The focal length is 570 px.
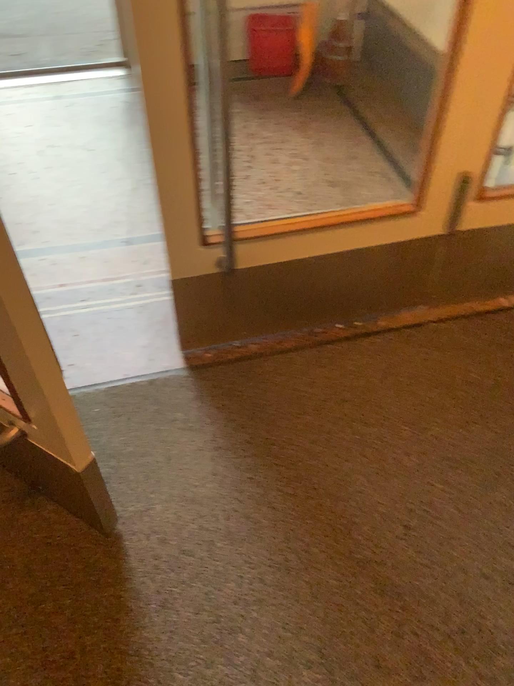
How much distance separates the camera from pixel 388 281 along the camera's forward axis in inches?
73.7

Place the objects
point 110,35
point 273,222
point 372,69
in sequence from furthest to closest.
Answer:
point 110,35 > point 372,69 > point 273,222

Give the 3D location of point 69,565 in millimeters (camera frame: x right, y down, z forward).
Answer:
(-440, 542, 1344)

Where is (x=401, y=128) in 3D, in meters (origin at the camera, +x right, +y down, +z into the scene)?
(0.72, -1.03, 2.83)

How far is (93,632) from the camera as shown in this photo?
1245mm

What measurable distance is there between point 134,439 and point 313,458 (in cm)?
50

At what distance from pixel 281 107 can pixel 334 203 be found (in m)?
0.96

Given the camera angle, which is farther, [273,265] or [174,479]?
[273,265]

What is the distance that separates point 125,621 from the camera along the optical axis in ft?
4.14

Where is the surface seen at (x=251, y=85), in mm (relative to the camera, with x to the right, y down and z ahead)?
(-24, -1440, 3281)

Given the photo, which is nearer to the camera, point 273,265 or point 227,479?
point 227,479

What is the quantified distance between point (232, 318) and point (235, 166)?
109 centimetres

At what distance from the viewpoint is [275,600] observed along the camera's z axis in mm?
1294

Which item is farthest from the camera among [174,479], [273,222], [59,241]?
[59,241]

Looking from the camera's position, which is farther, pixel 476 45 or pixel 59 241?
pixel 59 241

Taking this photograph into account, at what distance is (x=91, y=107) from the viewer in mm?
3105

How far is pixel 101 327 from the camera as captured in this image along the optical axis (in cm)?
190

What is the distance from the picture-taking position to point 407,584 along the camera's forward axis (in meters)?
1.32

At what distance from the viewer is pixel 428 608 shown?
1285mm

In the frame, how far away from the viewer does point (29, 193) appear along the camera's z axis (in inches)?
98.1

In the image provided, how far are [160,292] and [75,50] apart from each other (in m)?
2.52

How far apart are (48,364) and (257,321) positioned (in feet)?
3.16

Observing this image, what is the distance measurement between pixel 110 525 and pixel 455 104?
1364 millimetres
